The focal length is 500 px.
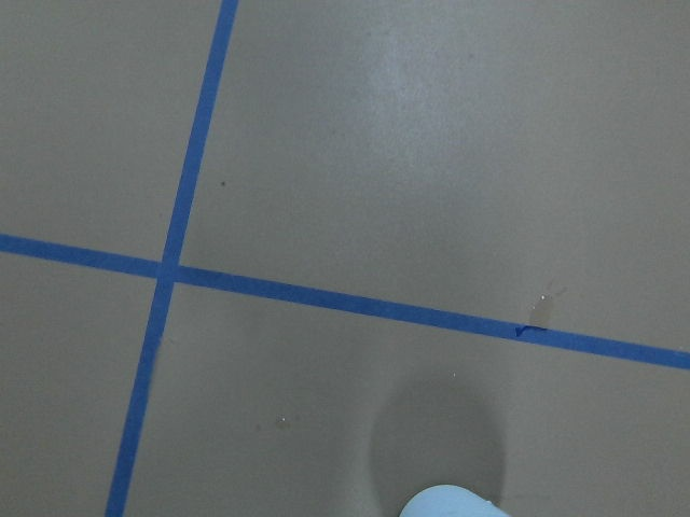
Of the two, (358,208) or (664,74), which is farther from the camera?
(664,74)

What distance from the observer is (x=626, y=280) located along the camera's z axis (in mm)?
332

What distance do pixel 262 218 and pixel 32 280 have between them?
0.148 m

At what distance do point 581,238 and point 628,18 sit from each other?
168mm

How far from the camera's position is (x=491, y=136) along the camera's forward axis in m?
0.340

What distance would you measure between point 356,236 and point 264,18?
16.4 centimetres

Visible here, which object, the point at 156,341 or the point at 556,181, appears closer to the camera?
the point at 156,341

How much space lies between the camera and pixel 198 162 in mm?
326

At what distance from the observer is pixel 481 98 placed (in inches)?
13.51

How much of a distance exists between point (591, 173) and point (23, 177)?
376 millimetres

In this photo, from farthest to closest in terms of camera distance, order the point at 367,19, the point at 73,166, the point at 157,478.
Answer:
the point at 367,19 → the point at 73,166 → the point at 157,478

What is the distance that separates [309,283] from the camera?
1.051ft

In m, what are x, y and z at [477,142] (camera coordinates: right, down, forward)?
(0.090, -0.078, 0.339)

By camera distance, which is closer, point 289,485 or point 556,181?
point 289,485

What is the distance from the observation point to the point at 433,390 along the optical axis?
31.6 cm

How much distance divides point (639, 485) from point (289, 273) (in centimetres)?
26.2

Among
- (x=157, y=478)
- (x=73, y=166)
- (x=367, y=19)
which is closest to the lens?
(x=157, y=478)

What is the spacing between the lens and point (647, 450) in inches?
12.55

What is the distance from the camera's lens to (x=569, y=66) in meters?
0.350

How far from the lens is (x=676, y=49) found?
356mm

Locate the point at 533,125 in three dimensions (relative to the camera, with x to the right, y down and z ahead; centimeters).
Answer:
(12.9, -9.1, 34.3)

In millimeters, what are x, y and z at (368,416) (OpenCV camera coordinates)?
(14, 100, 312)

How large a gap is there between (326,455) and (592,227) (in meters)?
0.230
